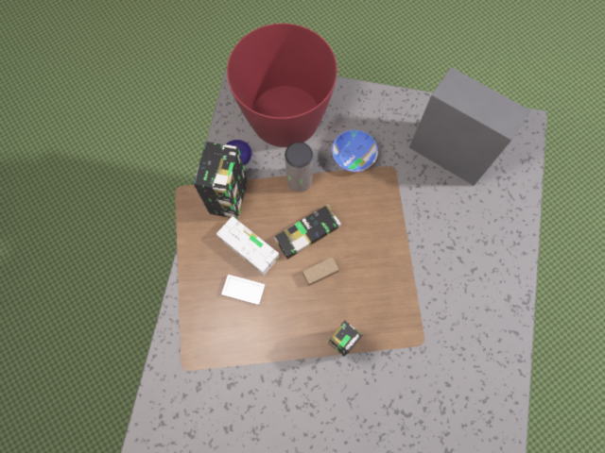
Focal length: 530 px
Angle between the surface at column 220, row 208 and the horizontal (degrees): 90
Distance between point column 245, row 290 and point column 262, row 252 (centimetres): 8.3
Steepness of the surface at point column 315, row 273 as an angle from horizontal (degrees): 1
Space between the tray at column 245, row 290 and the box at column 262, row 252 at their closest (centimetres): 2.0
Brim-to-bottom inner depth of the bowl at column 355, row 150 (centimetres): 2.7
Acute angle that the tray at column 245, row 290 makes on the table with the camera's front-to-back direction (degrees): 74
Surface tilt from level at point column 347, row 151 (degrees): 1
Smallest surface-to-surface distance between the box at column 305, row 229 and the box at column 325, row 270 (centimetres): 4.0
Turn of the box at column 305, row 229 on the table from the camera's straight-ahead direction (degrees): 58
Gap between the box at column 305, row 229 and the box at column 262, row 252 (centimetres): 1.2
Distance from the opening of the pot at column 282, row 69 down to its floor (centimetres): 17.3
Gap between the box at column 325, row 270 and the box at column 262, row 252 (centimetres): 5.6
